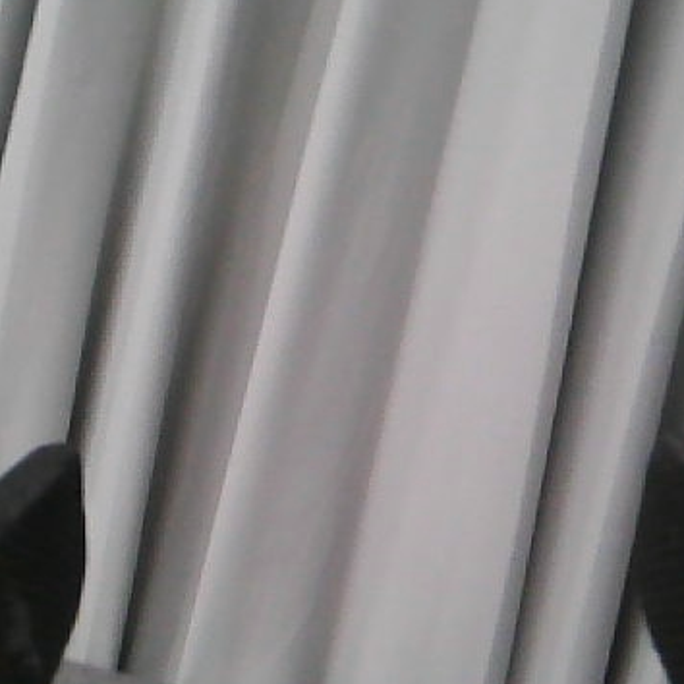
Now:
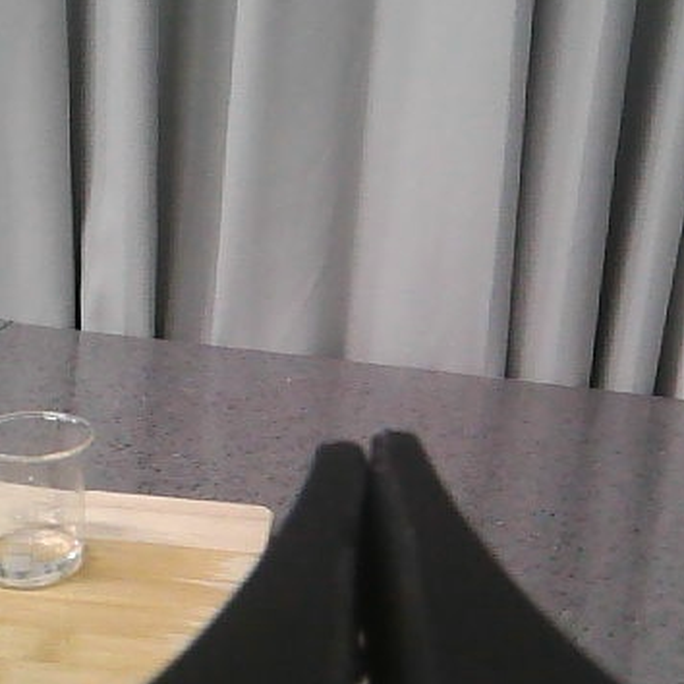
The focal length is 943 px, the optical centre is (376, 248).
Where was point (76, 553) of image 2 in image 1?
out of view
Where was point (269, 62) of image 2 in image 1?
[282, 400]
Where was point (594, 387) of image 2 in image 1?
out of view
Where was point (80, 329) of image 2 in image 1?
hidden
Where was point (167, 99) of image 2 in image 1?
[172, 415]
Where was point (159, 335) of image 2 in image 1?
[122, 664]
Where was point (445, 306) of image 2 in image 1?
[434, 680]
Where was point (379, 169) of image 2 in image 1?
[382, 517]
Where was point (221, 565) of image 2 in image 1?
out of view
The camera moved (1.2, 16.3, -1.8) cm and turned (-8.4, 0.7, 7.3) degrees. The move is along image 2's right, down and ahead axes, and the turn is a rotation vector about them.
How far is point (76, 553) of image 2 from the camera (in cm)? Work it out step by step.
In image 1: out of view, so can't triangulate
Depth by eye ≈ 41.5 cm
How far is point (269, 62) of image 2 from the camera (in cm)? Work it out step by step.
In image 1: (282, 400)
Lens distortion: small
Without the rotation = (282, 400) rotated by (8.4, -0.7, -7.3) degrees = (283, 272)
Disparity in y = 272 - 62 = 210 px
Pixels from centre = 272 - 248 = 24 px
Depth = (focal length × move down - pixels from centre × move ahead) / disparity = (943 × 16.3 - 24 × (-1.8)) / 210 = (15370.9 - (-43.2)) / 210 = 15414.1 / 210 = 73.4 cm
